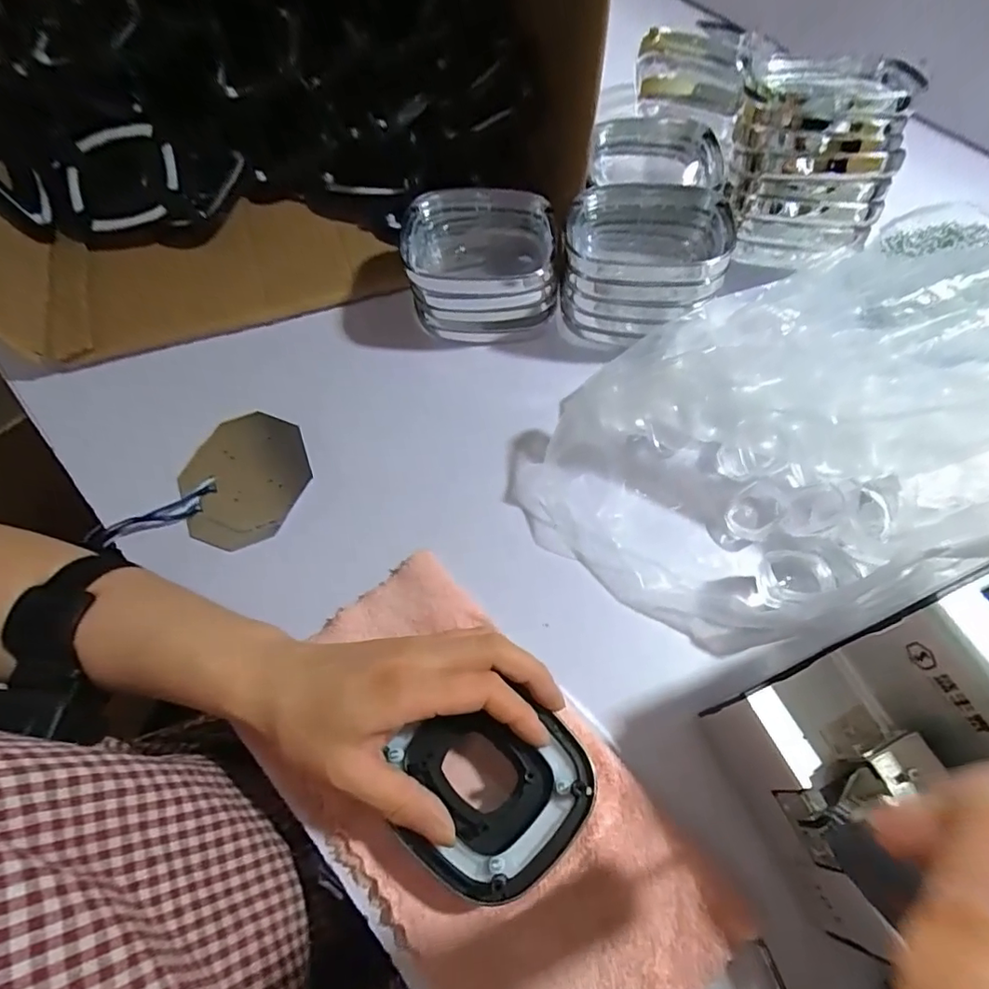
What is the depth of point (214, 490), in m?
0.400
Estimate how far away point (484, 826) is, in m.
0.283
